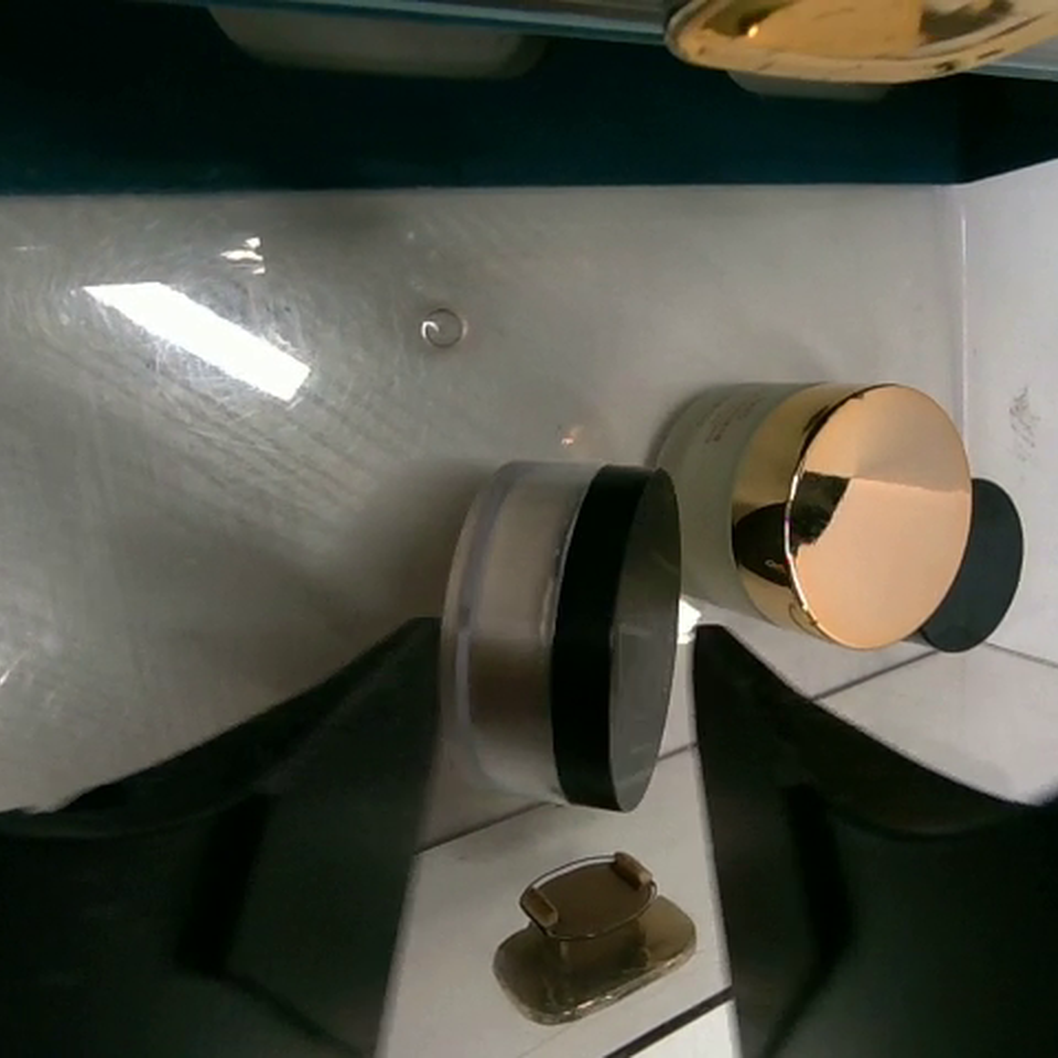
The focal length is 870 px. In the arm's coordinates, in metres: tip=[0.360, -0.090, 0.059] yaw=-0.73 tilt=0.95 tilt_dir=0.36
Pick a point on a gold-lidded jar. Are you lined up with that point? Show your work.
Gold-lidded jar: pixel (821, 494)
Spot straight below the gripper: (567, 641)
Gap right in the image ≈ 0.050 m
Gap up in the image ≈ 0.025 m
Image right, in the arm's axes = (cos(yaw), sin(yaw)) = (cos(-0.73), sin(-0.73)) = (0.745, -0.667)
Image up, in the arm's axes = (-sin(yaw), cos(yaw)) = (0.667, 0.745)
Move = gap right × image right + gap up × image up = 0.050 × (0.745, -0.667) + 0.025 × (0.667, 0.745) = (0.054, -0.015) m
New position = tip + move = (0.360, -0.090) + (0.054, -0.015) = (0.414, -0.105) m
Distance to move = √(0.054² + (-0.015)²) = 0.056 m
Lined up (within 0.02 m)? 0.056 ≥ 0.02, so no
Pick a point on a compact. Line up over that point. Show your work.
Compact: pixel (567, 571)
Spot straight below the gripper: (567, 641)
Gap right in the image ≈ -0.004 m
Gap up in the image ≈ 0.014 m
Image right, in the arm's axes = (cos(yaw), sin(yaw)) = (cos(-0.73), sin(-0.73)) = (0.745, -0.667)
Image up, in the arm's axes = (-sin(yaw), cos(yaw)) = (0.667, 0.745)
Move = gap right × image right + gap up × image up = -0.004 × (0.745, -0.667) + 0.014 × (0.667, 0.745) = (0.006, 0.013) m
New position = tip + move = (0.360, -0.090) + (0.006, 0.013) = (0.366, -0.077) m
Distance to move = √(0.006² + 0.013²) = 0.014 m
Lined up before the move (within 0.02 m)? 0.014 < 0.02, so yes
